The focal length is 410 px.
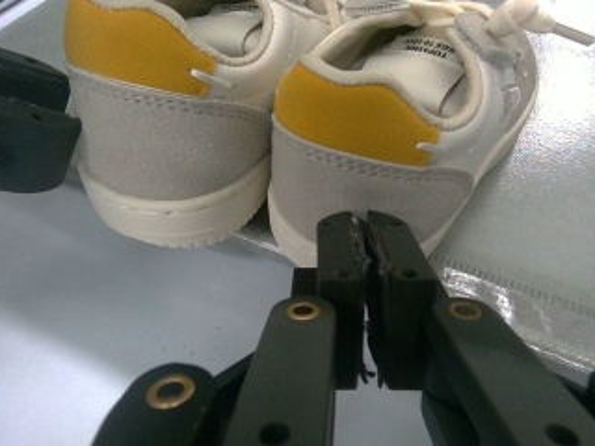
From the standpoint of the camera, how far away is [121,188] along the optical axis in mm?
130

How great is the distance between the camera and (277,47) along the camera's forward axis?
0.122 metres

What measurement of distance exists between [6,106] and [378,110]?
0.308 ft

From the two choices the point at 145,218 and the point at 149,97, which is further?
the point at 145,218

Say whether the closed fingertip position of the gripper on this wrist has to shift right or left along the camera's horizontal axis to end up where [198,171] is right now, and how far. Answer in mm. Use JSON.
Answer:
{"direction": "left", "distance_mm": 47}

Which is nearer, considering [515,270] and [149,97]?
[149,97]

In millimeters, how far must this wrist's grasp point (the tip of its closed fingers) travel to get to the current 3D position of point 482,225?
72

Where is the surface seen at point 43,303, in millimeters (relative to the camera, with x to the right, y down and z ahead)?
(-94, 30, 156)

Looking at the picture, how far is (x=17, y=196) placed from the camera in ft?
0.617

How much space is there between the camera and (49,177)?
0.390ft

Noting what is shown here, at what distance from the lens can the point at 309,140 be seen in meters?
0.092

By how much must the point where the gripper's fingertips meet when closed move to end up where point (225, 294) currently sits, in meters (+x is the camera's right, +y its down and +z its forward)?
(-0.042, 0.020, 0.039)

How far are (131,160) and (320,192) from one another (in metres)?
0.062

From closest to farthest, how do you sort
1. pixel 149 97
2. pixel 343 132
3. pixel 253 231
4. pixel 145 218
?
pixel 343 132
pixel 149 97
pixel 145 218
pixel 253 231

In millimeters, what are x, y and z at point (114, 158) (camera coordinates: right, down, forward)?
(-54, -19, 124)

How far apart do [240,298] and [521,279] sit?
0.337 ft

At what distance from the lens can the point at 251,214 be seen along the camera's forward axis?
15.1cm

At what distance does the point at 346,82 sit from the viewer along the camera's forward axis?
0.277 ft

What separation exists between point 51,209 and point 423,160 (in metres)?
0.164

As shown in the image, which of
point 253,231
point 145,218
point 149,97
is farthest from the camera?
point 253,231

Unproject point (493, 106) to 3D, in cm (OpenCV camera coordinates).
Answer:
(4.7, -2.8, 9.4)

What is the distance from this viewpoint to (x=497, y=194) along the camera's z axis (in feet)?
0.532

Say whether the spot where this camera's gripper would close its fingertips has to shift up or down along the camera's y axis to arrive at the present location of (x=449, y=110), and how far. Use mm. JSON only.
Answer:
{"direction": "up", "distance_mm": 33}

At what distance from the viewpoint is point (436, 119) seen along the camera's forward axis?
0.086 metres

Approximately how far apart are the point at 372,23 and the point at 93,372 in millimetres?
140
